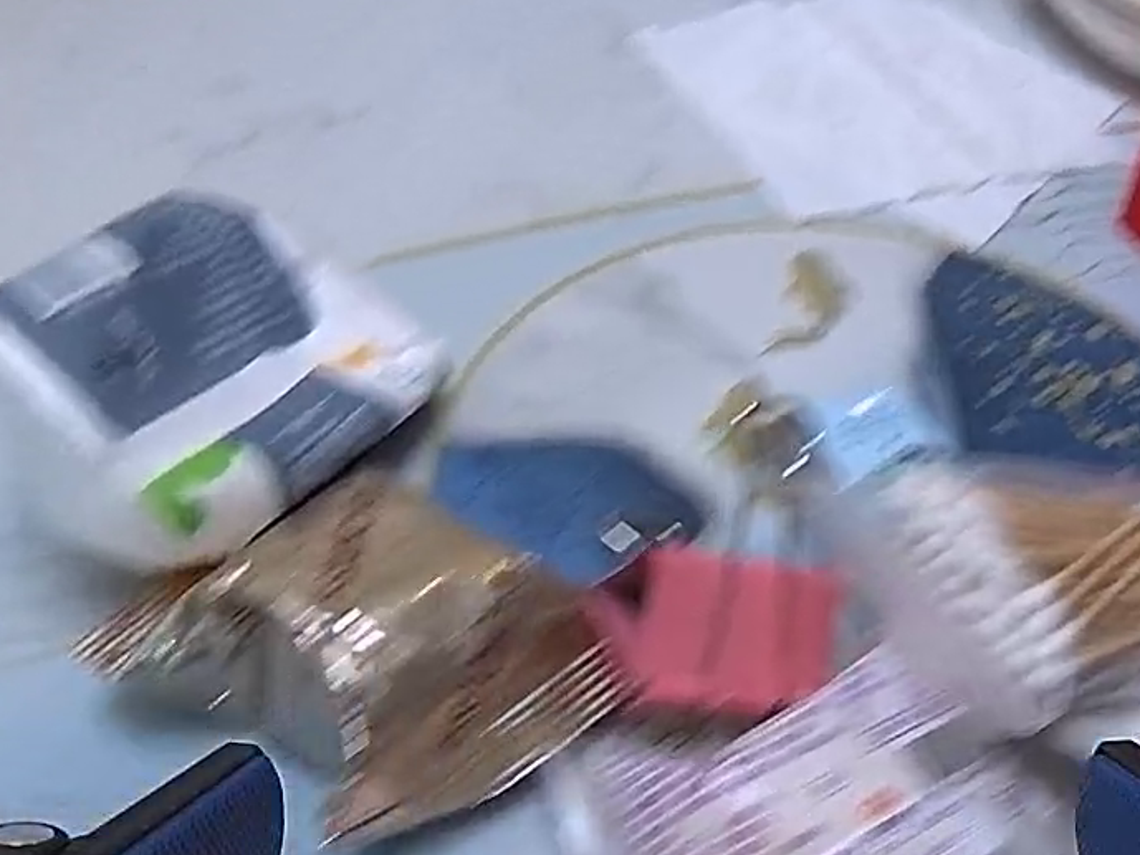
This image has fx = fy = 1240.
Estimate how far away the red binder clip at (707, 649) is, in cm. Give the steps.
Actual size ≈ 3.4 cm
Endpoints: (698, 713), (723, 553)
Size in pixels = √((723 - 698)² + (713 - 553)²) = 162 px
Distance = focal length × actual size / size in pixels = 1240 × 3.4 / 162 = 26.0 cm
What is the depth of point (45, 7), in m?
0.484
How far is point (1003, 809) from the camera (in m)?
0.217
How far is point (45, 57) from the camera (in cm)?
45.3
